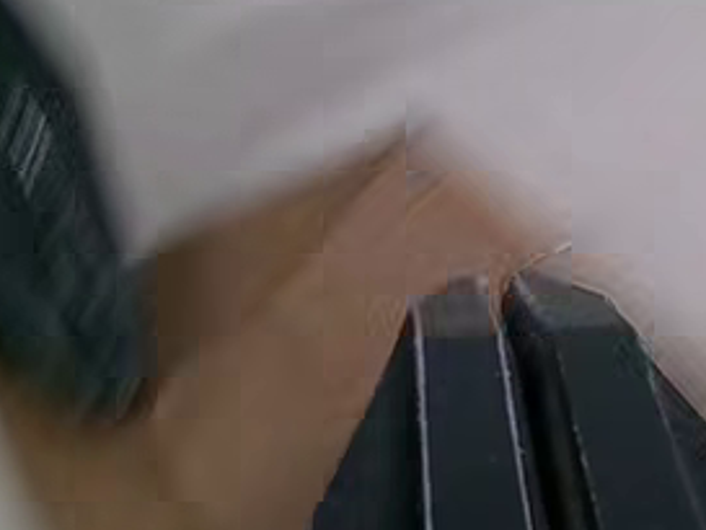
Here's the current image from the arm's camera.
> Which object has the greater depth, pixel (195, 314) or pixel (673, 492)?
pixel (195, 314)
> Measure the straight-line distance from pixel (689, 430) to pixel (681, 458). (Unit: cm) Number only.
0.3
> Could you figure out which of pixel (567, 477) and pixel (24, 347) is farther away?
pixel (24, 347)
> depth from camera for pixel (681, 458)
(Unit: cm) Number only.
6.7
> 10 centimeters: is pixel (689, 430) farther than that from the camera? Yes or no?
no
